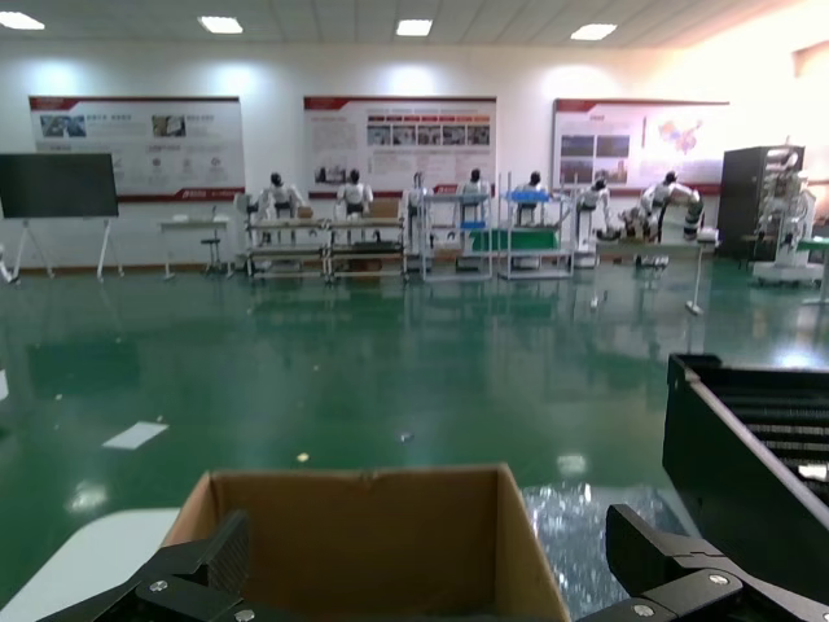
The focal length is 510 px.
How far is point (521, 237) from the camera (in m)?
7.207
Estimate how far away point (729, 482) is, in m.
0.467
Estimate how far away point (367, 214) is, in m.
7.495
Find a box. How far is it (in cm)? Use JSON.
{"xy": [378, 543], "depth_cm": 42.3}
